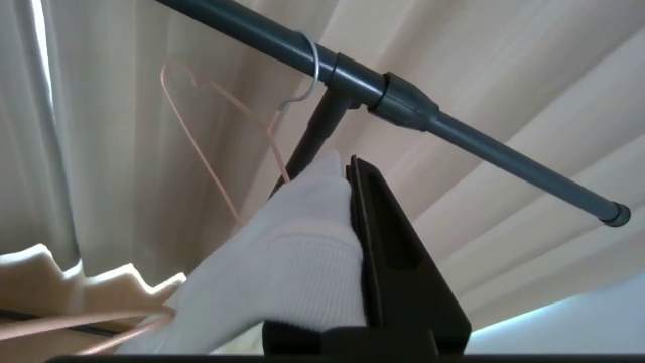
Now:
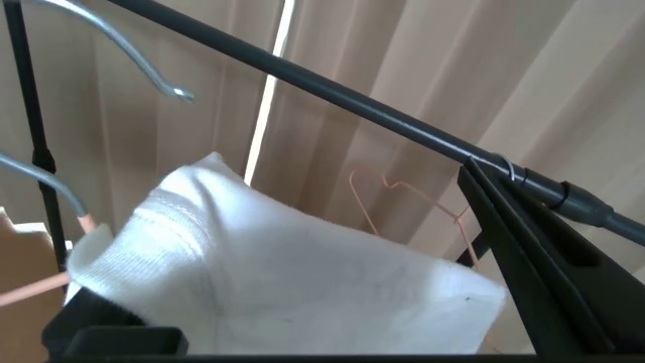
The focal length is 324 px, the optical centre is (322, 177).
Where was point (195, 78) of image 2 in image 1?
out of view
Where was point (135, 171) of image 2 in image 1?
out of view
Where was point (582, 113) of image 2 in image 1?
out of view
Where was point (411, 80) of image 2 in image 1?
out of view
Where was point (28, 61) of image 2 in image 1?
out of view
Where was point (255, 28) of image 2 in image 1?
out of view
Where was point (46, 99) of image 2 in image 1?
out of view
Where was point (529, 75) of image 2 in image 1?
out of view
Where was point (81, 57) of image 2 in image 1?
out of view
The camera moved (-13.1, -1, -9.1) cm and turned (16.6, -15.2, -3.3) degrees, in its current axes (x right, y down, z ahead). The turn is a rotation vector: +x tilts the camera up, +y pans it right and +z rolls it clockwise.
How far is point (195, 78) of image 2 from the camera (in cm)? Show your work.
Same point in image 1: out of view, so can't triangulate
Estimated depth ~ 67.5 cm
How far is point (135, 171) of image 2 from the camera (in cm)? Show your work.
Same point in image 1: out of view, so can't triangulate
Estimated depth ~ 89.1 cm
